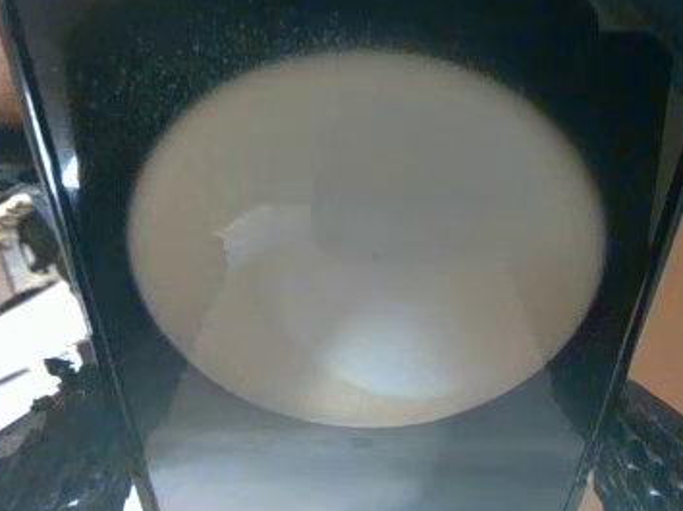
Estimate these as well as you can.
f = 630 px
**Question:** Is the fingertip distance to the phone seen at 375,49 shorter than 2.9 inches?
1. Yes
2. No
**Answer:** 1.

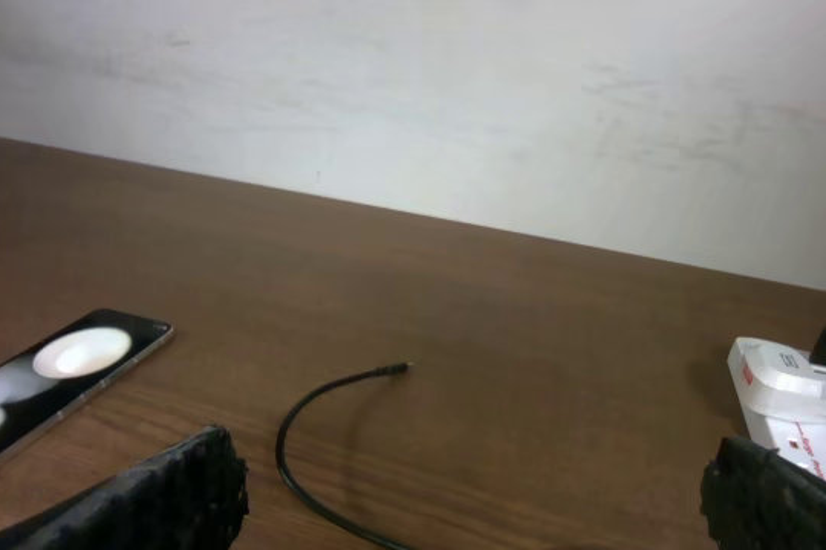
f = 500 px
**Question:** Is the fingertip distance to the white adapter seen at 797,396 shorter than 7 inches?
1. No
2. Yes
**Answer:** 1.

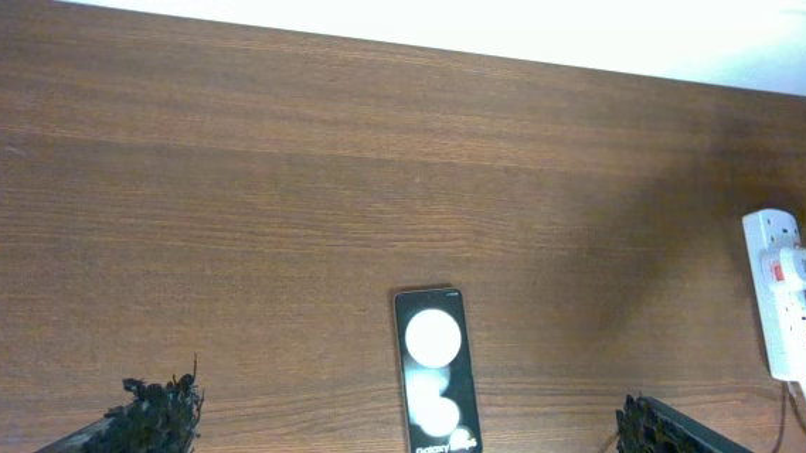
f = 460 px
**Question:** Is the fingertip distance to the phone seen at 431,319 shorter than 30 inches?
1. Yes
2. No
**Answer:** 1.

